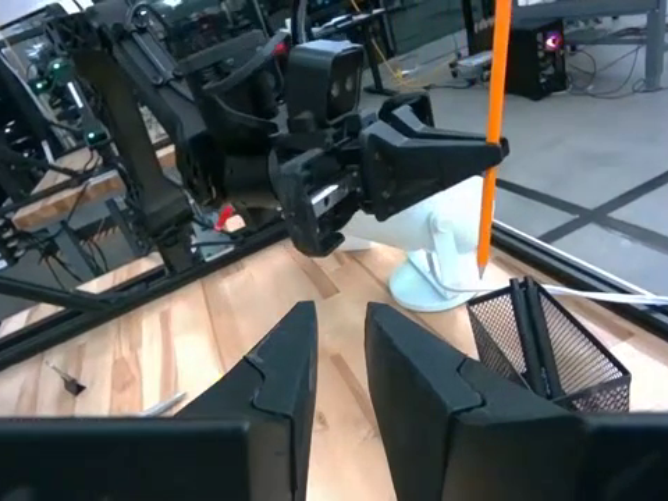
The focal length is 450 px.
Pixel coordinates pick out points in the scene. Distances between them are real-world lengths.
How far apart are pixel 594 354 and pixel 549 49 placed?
11.456ft

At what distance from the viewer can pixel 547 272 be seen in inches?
19.16

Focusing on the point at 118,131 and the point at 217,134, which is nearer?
the point at 217,134

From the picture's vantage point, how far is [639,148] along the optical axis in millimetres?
2336

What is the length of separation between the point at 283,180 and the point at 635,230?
1973 mm

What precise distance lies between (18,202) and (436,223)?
5.634 ft

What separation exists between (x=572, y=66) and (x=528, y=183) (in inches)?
64.16

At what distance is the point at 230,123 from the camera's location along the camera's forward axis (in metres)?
0.323

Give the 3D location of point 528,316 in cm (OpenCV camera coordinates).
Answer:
(13.7, 4.7, 33.0)

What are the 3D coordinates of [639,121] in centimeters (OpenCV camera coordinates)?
(167.3, -70.8, 256.5)

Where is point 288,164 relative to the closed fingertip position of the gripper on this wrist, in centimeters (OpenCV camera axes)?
(-2.8, -6.3, 13.1)

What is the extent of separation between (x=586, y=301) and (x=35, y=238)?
6.006 feet

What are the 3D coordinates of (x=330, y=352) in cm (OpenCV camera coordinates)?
(-0.5, 10.9, 48.4)

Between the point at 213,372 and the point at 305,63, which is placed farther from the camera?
the point at 213,372

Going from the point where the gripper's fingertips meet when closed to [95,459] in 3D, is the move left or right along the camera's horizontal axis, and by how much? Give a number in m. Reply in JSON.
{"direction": "left", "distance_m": 0.022}

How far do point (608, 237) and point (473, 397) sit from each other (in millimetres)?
2053

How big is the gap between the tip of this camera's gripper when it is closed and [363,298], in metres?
0.442

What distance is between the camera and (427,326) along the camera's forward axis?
47.6 cm

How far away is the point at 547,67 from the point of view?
10.573 ft

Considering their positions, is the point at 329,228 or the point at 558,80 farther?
the point at 558,80

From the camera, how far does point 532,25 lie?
124.73 inches

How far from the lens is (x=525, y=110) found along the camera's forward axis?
322.1 centimetres

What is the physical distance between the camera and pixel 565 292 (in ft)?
1.360

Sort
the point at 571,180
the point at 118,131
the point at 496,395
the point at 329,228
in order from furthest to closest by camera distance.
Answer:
the point at 571,180 > the point at 118,131 > the point at 329,228 > the point at 496,395

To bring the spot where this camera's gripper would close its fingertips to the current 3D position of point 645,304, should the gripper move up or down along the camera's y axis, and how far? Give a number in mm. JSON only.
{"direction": "down", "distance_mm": 27}

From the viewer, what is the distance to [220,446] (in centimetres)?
3.4

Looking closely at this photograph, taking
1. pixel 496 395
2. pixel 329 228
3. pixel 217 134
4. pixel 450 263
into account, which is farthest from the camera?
pixel 450 263
